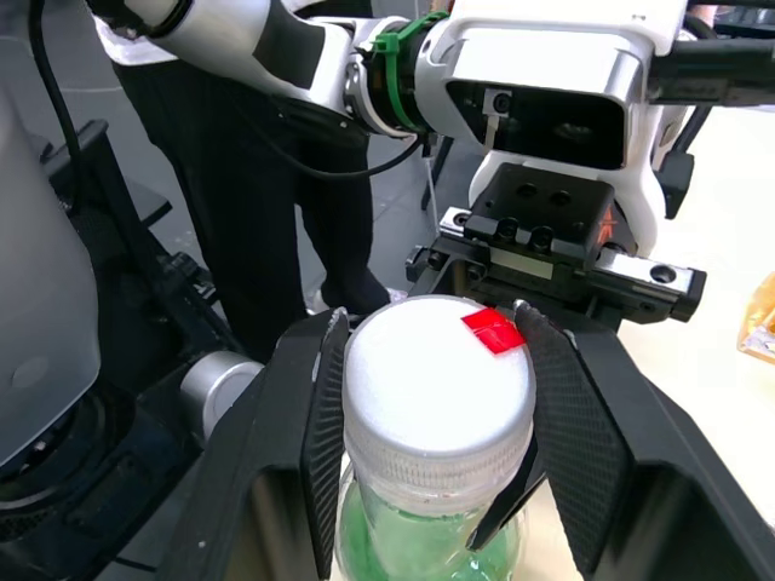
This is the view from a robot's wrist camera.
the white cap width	3 centimeters
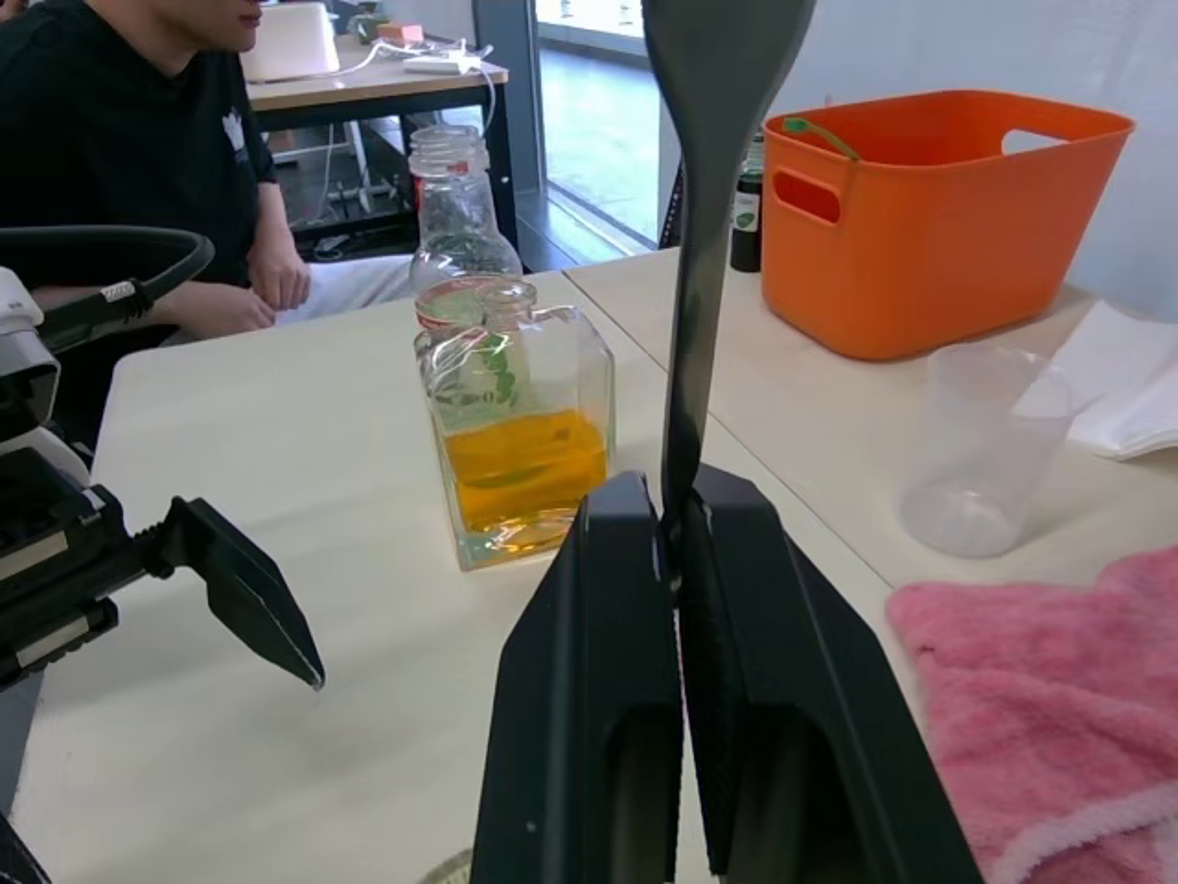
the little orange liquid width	8 centimeters
